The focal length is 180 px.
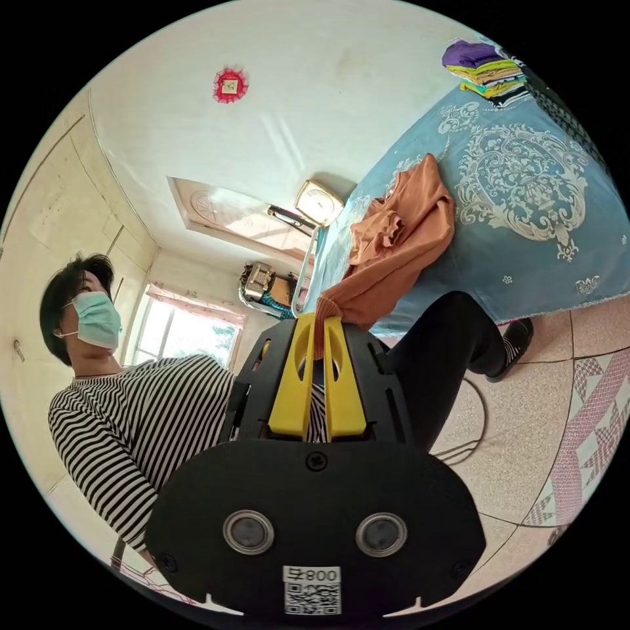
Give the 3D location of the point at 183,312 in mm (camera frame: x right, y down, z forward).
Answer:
(-3053, -143, 3546)

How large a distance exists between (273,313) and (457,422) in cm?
327.3

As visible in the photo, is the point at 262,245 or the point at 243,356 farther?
the point at 243,356

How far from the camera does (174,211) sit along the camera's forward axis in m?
2.007

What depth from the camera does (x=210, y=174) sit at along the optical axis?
1.368m

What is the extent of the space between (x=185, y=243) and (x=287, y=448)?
4.177m

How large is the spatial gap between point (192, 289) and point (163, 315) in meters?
1.027

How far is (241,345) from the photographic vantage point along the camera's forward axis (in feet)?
12.326

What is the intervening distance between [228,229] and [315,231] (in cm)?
167.6

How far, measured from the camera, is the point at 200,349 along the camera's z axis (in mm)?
3578

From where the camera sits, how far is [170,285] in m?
3.265

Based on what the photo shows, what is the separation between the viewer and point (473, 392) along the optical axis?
683mm

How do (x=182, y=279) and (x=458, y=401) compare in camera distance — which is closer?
(x=458, y=401)

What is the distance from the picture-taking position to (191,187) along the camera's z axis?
64.93 inches

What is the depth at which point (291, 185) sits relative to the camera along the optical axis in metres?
1.481

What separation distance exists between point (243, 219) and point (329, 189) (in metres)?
1.436

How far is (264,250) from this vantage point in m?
2.883

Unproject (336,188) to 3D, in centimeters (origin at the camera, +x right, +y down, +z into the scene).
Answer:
(17.6, -118.4, 141.3)

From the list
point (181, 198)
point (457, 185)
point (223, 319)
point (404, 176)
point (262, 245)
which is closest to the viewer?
point (457, 185)

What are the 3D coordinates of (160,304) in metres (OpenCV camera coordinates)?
(-3.686, -0.347, 3.383)

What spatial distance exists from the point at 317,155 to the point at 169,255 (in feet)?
13.201

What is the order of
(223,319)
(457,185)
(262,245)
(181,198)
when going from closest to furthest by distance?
(457,185) → (181,198) → (262,245) → (223,319)

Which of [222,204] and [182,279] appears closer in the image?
[222,204]
